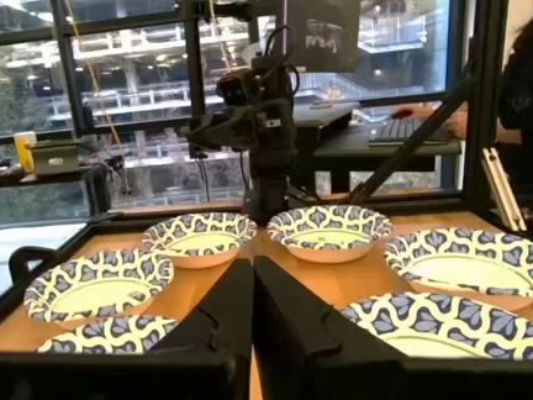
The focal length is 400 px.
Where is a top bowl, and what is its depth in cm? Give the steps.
Location: (201, 238)
Endpoints: (144, 244), (252, 237)
Span in the image = √((252 − 144)² + (244 − 237)²) = 108 px
Actual span ≈ 18.3 cm
Depth = focal length × actual span / span in the image = 400 × 18.3 / 108 = 67.8 cm
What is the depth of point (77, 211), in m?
3.383
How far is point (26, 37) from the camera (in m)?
3.116
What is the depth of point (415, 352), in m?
0.360
